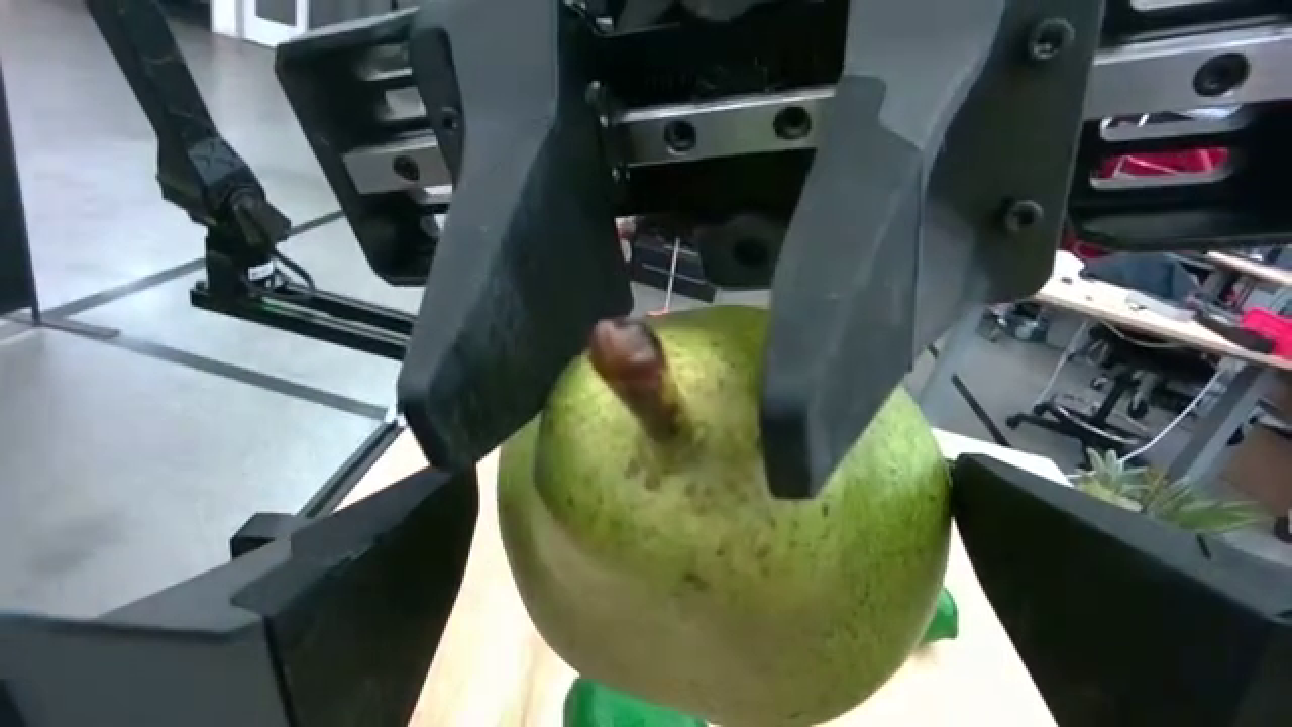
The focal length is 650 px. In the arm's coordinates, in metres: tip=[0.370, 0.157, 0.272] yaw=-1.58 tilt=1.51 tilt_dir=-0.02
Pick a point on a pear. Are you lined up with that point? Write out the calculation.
Pear: at (737, 602)
Going straight down, the gripper lands at: (711, 478)
Error right in the image ~ -0.001 m
Error up in the image ~ -0.032 m
Image right, in the arm's axes = (cos(yaw), sin(yaw)) = (cos(-1.58), sin(-1.58)) = (-0.009, -1.000)
Image up, in the arm's axes = (-sin(yaw), cos(yaw)) = (1.000, -0.009)
Move = error right * image right + error up * image up = -0.001 * (-0.009, -1.000) + (-0.032) * (1.000, -0.009) = (-0.032, 0.001) m
New position = tip + move = (0.370, 0.157) + (-0.032, 0.001) = (0.338, 0.158) m
Distance to move = sqrt((-0.032)**2 + 0.001**2) = 0.032 m
Lined up (within 0.02 m)? 0.032 >= 0.02, so no
